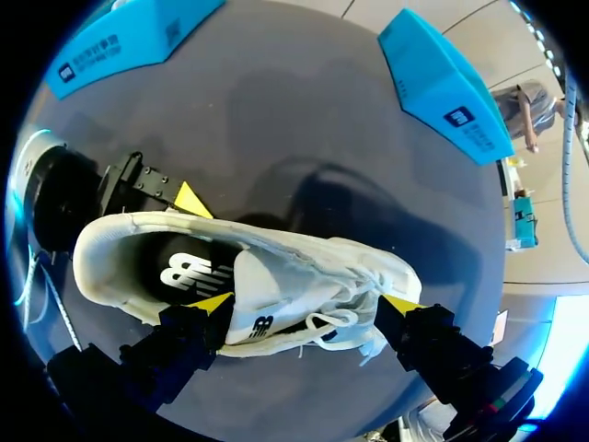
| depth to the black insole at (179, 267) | 12.2cm. |
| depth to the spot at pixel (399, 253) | 23.9cm. |
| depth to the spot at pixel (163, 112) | 15.3cm. |
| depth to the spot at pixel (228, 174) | 17.8cm. |
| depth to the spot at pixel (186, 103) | 16.3cm. |
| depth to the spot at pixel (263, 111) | 19.4cm. |
